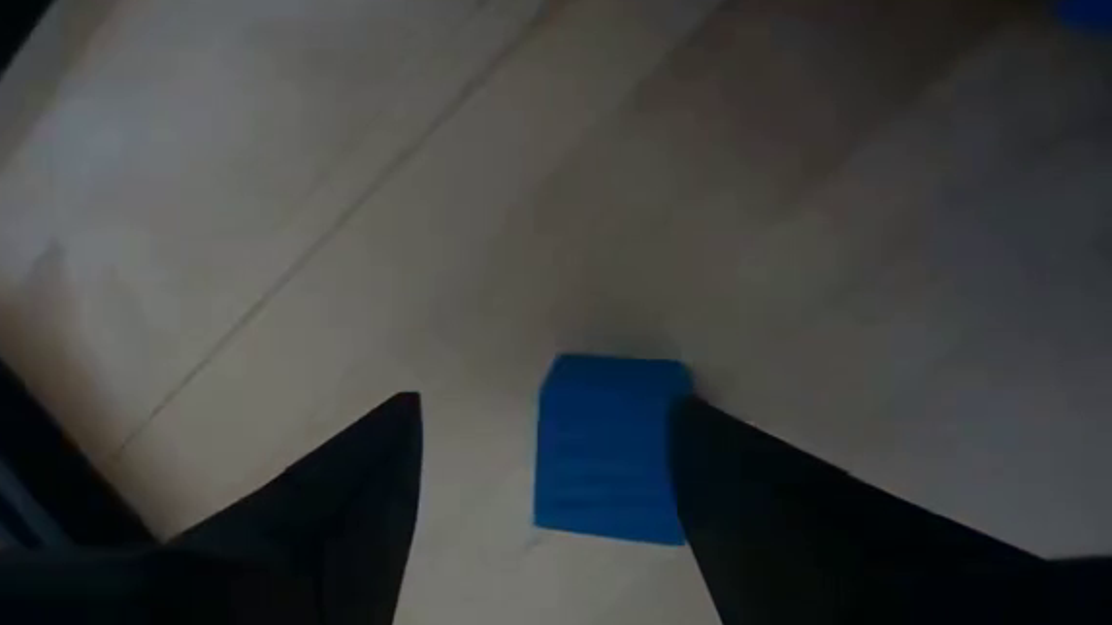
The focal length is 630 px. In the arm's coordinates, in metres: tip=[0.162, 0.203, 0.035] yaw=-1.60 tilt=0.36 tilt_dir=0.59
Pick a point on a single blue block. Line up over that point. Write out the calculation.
Single blue block: at (608, 447)
Going straight down, the gripper lands at: (562, 405)
Error right in the picture: about 0.008 m
Error up in the picture: about -0.007 m
Picture right, in the arm's axes = (cos(yaw), sin(yaw)) = (cos(-1.60), sin(-1.60)) = (-0.029, -1.000)
Picture up, in the arm's axes = (-sin(yaw), cos(yaw)) = (1.000, -0.029)
Move = error right * picture right + error up * picture up = 0.008 * (-0.029, -1.000) + (-0.007) * (1.000, -0.029) = (-0.007, -0.008) m
Goal = tip + move = (0.162, 0.203) + (-0.007, -0.008) = (0.155, 0.195) m
Distance to move = sqrt((-0.007)^2 + (-0.008)^2) = 0.011 m
Lined up before moving (within 0.02 m)? 0.011 < 0.02, so yes
